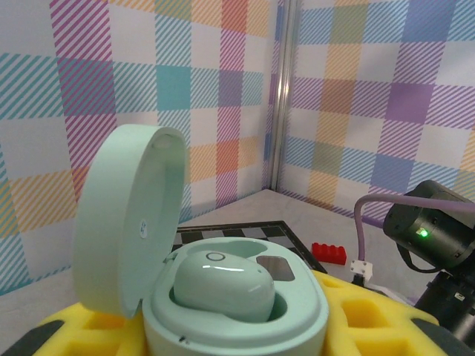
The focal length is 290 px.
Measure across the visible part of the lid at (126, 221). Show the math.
Physical size ~ 3.8 cm
Edge pixels: (107, 312), (147, 126)
Size in the image = sqrt((147 - 107)**2 + (312 - 126)**2) = 190 px
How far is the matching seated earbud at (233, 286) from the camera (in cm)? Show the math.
Physical size ~ 2.2 cm
Edge pixels: (176, 272), (274, 297)
Size in the image = sqrt((274 - 176)**2 + (297 - 272)**2) = 101 px
Depth = focal length * physical size / size in the image = 290 * 2.2 / 101 = 6.3 cm
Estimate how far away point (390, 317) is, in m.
0.063
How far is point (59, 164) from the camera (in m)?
0.472
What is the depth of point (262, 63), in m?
0.800
